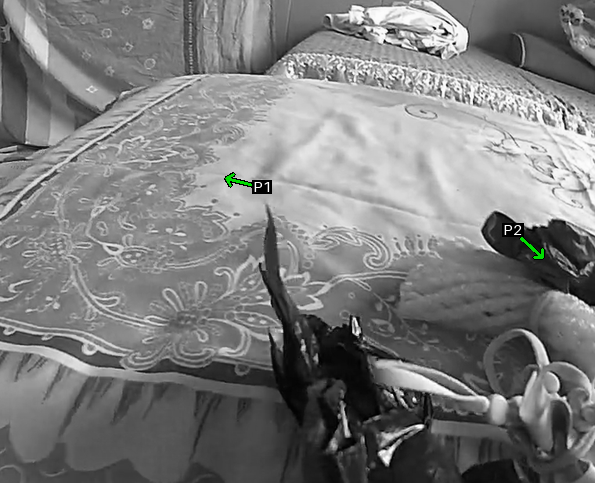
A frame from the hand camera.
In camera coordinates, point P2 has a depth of 19 cm.
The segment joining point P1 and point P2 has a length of 21 cm.
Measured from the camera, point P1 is 32 cm away.
